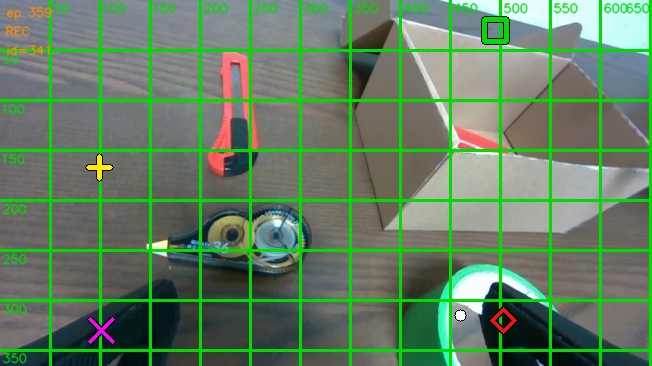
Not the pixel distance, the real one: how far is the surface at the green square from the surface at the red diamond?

70.0 centimeters

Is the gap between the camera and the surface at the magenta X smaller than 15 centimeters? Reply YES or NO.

YES

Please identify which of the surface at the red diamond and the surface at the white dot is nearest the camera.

the surface at the red diamond

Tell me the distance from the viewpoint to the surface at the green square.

63.5 centimeters

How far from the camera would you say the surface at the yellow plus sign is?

25.0 centimeters

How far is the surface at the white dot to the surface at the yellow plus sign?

29.9 centimeters

